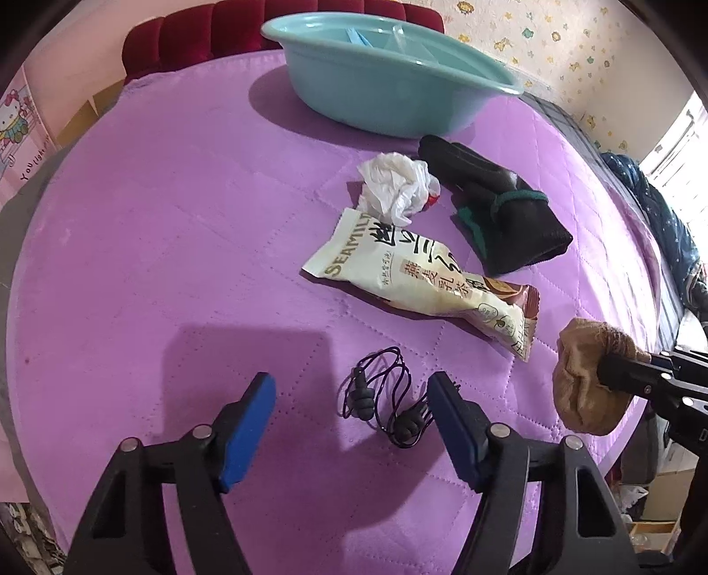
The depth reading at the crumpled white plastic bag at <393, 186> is 153 mm.
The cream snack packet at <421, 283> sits 137 mm from the camera.
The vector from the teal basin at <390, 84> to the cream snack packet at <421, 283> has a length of 148 mm.
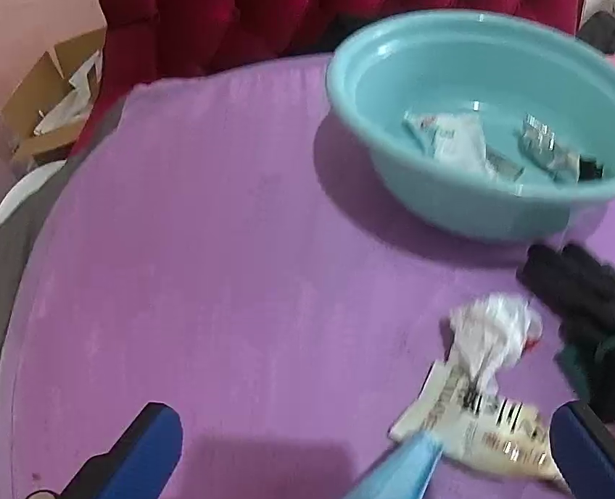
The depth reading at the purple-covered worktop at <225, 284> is 321 mm.
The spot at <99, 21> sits 1084 mm from the camera.
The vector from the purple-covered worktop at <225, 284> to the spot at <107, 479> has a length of 245 mm.
